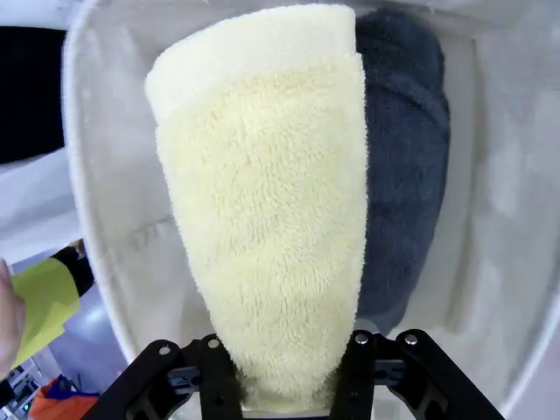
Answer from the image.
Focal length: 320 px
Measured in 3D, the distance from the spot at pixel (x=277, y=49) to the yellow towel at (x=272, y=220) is 1.8 inches.
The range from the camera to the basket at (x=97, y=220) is 5.8 inches.
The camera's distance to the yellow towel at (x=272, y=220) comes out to 3.4 inches.
